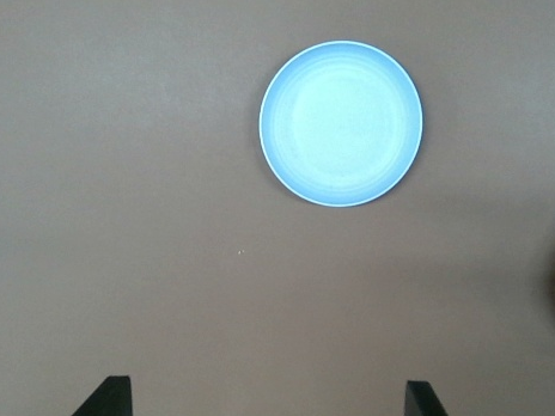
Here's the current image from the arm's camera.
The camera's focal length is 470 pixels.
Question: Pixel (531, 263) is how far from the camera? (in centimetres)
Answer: ~59.2 centimetres

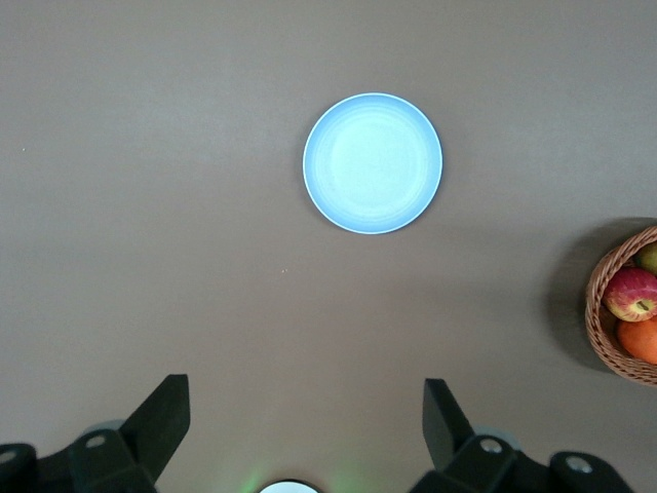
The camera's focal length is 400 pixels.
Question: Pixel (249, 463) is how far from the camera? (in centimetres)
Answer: ~71.0 centimetres

